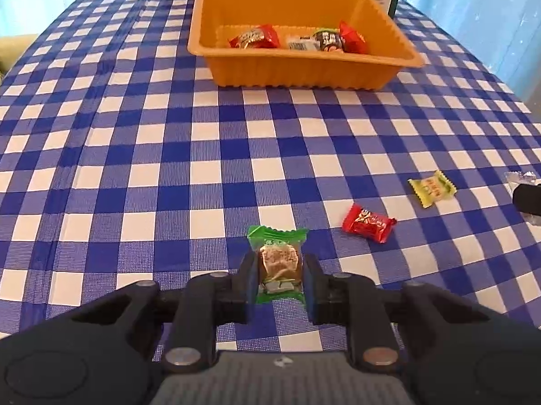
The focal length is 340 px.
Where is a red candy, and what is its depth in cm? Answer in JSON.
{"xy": [368, 223], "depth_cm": 26.0}
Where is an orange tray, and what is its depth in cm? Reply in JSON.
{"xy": [299, 72], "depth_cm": 37.2}
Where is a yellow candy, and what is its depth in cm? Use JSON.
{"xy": [431, 187], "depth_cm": 30.2}
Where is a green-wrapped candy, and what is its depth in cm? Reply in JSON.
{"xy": [276, 262], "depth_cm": 14.3}
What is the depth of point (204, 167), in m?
0.30
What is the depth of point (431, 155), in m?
0.35
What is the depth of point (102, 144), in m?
0.30
